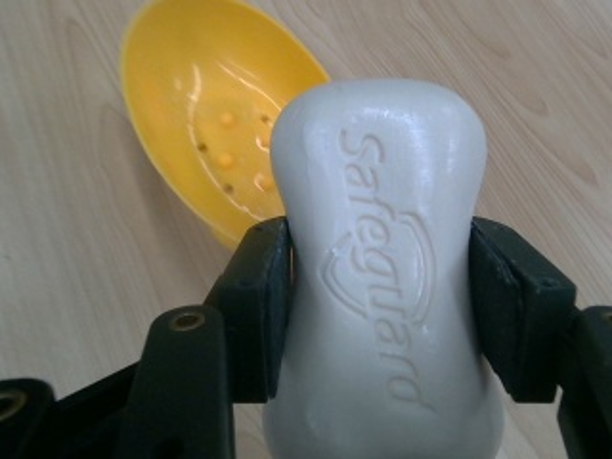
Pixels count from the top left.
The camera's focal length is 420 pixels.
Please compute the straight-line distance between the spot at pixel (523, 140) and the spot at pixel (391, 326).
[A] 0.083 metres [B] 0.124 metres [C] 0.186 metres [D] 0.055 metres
[C]
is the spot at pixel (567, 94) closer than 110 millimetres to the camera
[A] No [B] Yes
[A]
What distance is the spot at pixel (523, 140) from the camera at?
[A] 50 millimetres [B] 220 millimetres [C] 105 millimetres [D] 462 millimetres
[B]
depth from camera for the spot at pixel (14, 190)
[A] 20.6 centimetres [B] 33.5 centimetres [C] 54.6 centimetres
[A]
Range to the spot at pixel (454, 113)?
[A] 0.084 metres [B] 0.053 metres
[A]
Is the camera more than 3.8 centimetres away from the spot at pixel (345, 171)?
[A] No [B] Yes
[B]
